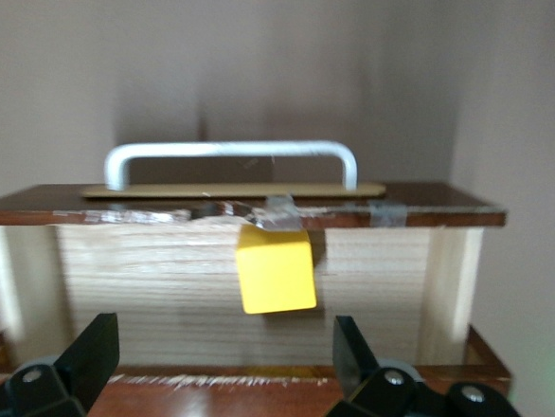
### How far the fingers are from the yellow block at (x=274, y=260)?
3.1 inches.

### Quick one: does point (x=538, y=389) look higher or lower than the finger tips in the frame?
Lower.

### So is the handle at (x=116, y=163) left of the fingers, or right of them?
Left.

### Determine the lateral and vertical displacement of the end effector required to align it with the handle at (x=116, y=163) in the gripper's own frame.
Left by 3.2 inches, then up by 2.7 inches.

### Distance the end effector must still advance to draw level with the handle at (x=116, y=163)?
3.5 inches.

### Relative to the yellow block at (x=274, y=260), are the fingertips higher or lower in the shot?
Lower.

